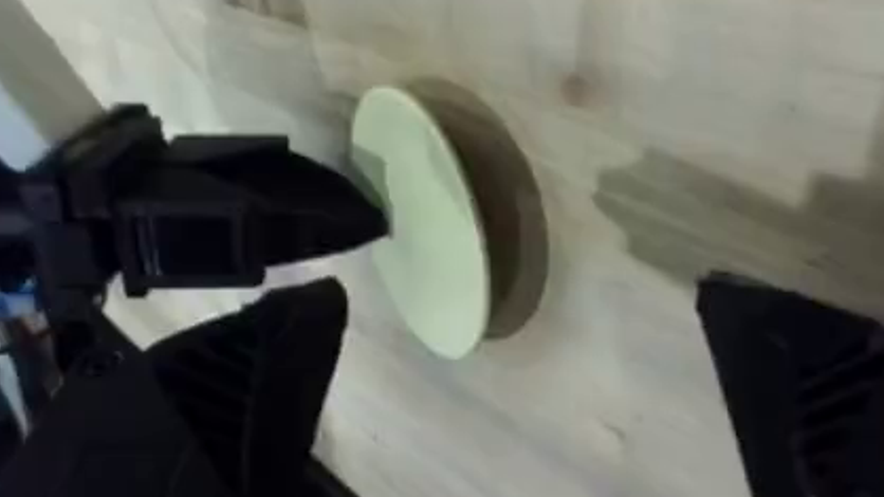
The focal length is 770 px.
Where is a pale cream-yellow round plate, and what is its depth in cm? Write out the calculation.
Position in the image: (430, 252)
Edges: (395, 90), (453, 359)
Span in the image = sqrt((453 - 395)^2 + (359 - 90)^2) = 275 px
True span ≈ 11.2 cm
Distance from the camera = focal length * true span / span in the image = 770 * 11.2 / 275 = 31.4 cm
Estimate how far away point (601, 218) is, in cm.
26.7
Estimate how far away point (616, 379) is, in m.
0.29
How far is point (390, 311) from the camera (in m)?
0.39
